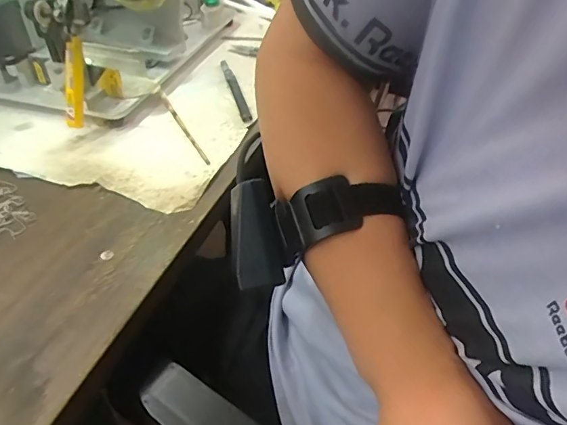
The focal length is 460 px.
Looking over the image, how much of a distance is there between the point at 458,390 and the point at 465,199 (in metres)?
0.101

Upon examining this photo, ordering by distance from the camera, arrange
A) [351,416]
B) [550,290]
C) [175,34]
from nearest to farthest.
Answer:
[550,290] < [351,416] < [175,34]

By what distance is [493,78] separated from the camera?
220mm

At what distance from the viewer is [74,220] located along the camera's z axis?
40.9cm

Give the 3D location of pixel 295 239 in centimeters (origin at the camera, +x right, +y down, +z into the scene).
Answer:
(0.8, 1.7, 29.9)

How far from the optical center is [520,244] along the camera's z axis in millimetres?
194

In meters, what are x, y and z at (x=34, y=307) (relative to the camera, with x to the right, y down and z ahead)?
(-0.178, 0.068, 0.340)

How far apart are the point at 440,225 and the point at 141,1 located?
1.425 feet

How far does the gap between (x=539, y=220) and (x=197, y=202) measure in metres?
0.310

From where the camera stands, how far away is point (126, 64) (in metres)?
0.551

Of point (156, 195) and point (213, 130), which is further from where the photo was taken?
point (213, 130)

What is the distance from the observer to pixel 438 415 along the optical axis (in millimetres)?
231

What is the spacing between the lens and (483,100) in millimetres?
227

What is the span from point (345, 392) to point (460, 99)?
0.755 ft

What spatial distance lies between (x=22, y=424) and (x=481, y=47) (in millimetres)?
332

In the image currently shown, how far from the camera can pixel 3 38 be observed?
566mm

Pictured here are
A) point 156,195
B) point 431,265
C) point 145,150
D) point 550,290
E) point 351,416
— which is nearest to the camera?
point 550,290

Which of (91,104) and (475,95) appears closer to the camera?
(475,95)

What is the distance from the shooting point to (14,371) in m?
0.306

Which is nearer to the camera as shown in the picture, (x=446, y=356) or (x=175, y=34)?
(x=446, y=356)

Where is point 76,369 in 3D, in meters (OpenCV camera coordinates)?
(-0.134, 0.102, 0.307)

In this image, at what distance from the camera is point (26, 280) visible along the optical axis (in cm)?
36.0

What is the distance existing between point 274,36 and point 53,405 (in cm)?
28.4
